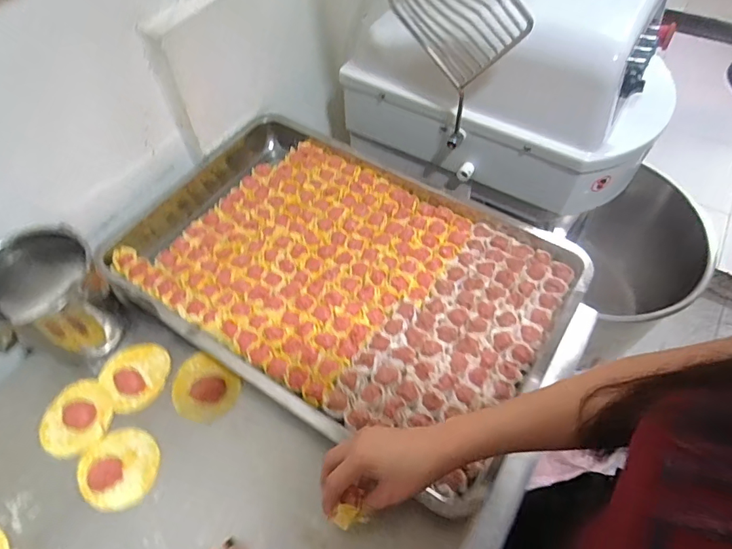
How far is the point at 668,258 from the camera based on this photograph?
996mm

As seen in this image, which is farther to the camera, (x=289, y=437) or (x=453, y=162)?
(x=453, y=162)

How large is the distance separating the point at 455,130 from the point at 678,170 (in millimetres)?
1421

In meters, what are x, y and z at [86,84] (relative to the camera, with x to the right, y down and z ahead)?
(-0.374, -0.254, 0.623)

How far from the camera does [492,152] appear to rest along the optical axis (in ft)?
2.43

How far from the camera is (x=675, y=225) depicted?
3.137 feet

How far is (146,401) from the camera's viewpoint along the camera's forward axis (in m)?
0.56

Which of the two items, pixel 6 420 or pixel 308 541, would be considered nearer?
pixel 308 541

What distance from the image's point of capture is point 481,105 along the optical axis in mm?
699

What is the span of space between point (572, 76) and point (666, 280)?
617 mm

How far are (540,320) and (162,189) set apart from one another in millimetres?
577

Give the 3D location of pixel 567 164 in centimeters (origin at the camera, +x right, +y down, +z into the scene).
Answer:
(29.9, -16.3, 69.0)

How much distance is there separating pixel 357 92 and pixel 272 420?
0.56 m

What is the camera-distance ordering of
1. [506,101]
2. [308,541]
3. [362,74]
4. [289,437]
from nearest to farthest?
1. [308,541]
2. [289,437]
3. [506,101]
4. [362,74]

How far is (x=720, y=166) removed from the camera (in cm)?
169.4

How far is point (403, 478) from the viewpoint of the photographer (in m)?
0.40

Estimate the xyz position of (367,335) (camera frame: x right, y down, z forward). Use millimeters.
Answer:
(2, 74, 568)

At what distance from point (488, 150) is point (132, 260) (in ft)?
1.82

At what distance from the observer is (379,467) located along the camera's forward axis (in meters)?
0.41

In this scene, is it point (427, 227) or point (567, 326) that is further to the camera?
point (427, 227)

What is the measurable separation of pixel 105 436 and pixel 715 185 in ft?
6.64

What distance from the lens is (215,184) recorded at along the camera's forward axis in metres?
0.78

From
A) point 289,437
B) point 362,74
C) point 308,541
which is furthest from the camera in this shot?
point 362,74
